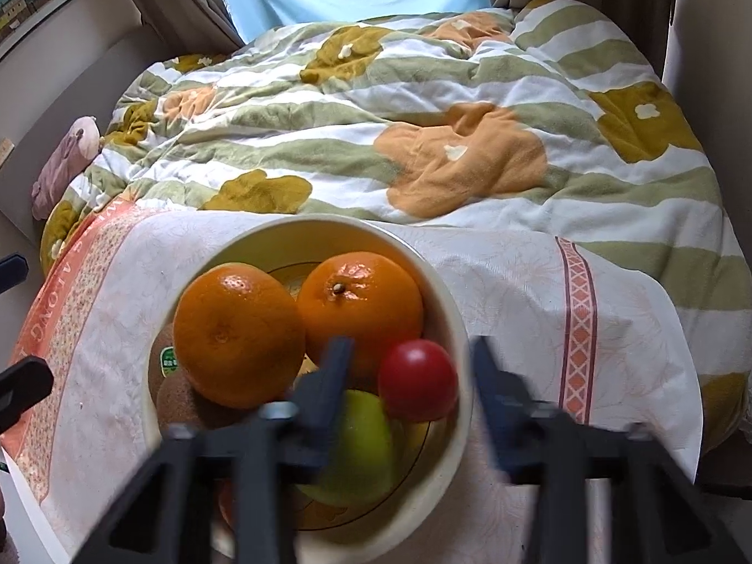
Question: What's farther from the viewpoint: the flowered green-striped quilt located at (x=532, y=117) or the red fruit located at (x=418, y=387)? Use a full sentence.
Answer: Between the flowered green-striped quilt located at (x=532, y=117) and the red fruit located at (x=418, y=387), the one lying at greater depth is the flowered green-striped quilt.

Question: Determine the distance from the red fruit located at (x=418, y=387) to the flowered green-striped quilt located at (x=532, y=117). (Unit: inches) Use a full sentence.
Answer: The direct distance between the red fruit located at (x=418, y=387) and the flowered green-striped quilt located at (x=532, y=117) works out to 19.5 inches.

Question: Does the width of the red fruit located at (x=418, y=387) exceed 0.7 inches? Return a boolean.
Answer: true

